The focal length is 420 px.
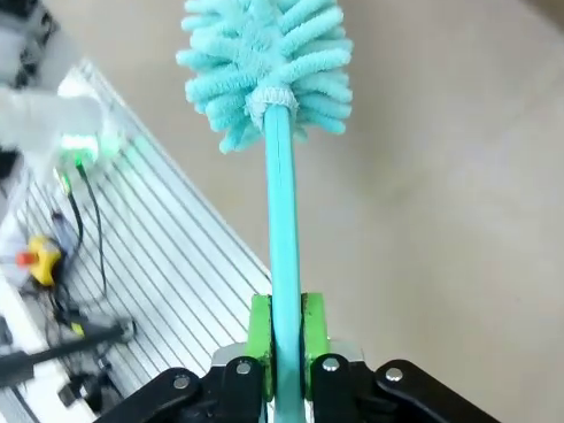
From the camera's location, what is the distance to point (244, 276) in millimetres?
659

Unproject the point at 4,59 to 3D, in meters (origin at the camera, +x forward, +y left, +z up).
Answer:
(1.855, 1.530, 0.843)

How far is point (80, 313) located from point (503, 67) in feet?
2.99

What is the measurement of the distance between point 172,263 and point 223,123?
60.0cm

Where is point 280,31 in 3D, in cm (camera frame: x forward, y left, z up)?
(15.1, 0.0, 6.9)

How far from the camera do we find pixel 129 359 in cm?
78.3

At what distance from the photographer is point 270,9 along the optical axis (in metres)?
0.15

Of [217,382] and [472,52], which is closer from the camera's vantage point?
[217,382]

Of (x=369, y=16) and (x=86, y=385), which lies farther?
(x=86, y=385)

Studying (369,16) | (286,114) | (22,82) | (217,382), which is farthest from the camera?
(22,82)

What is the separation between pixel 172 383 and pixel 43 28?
253.7cm

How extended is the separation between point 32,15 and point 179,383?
2.51 metres

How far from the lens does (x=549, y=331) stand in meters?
0.34

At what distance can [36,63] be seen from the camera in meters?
2.02

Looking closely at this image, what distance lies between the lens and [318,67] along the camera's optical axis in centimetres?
14.8

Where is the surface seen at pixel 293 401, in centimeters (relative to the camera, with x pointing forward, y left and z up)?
(11.7, -0.4, -5.7)

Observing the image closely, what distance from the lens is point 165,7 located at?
546mm

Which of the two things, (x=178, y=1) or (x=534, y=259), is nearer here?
(x=534, y=259)

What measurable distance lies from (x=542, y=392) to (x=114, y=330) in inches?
29.52

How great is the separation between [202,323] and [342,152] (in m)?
0.41

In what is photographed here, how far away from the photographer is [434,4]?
0.38m

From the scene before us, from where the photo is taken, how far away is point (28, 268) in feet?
2.58

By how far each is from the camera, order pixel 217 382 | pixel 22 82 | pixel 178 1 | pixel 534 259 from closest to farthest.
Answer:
pixel 217 382 → pixel 534 259 → pixel 178 1 → pixel 22 82
